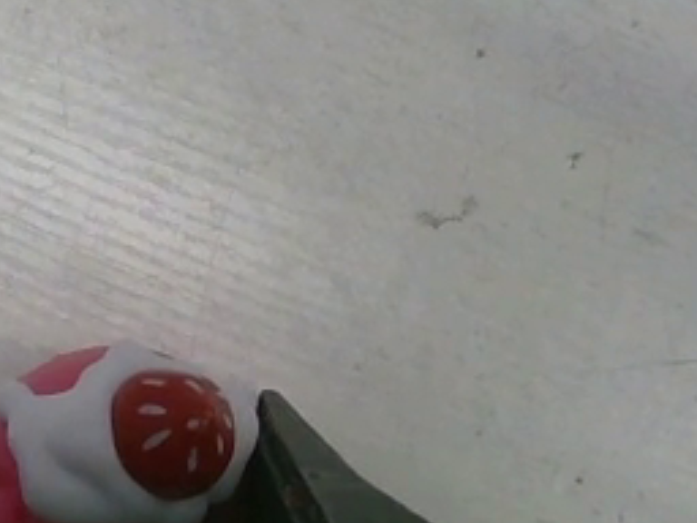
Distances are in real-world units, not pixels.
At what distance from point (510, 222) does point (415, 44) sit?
0.033m

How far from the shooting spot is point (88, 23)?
16.8 centimetres

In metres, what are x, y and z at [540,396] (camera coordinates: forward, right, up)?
(0.180, 0.030, -0.022)

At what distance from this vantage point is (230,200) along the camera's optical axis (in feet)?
0.560

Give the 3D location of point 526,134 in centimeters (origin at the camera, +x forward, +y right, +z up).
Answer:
(18.4, 2.8, 2.1)

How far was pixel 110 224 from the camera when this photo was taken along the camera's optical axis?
165 millimetres

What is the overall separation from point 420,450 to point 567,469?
0.96 inches

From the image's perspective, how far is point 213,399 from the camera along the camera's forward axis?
119mm

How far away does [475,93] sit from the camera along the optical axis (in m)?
0.182

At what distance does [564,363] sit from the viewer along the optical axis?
0.597ft

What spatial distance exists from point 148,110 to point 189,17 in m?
0.017

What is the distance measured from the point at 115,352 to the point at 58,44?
66 millimetres

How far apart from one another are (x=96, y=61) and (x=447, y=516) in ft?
0.299

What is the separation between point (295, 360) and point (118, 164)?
4.2cm

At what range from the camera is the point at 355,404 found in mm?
173

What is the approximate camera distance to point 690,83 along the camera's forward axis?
19.2cm

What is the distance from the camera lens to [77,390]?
0.384ft

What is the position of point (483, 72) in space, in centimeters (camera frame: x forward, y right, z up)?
(18.3, 2.1, 3.1)
